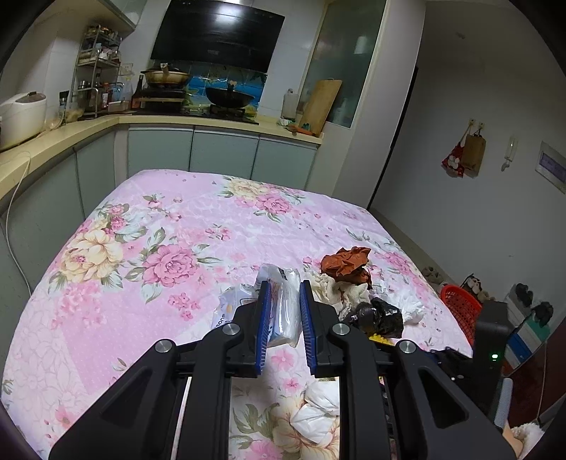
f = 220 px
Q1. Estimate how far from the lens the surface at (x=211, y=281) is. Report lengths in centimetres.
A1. The surface at (x=211, y=281) sits 26 centimetres from the camera.

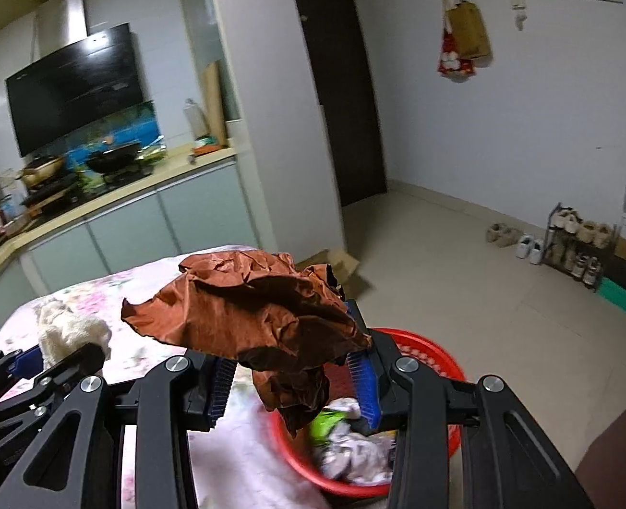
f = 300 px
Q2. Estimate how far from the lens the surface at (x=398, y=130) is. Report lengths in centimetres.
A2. The surface at (x=398, y=130) sits 215 centimetres from the camera.

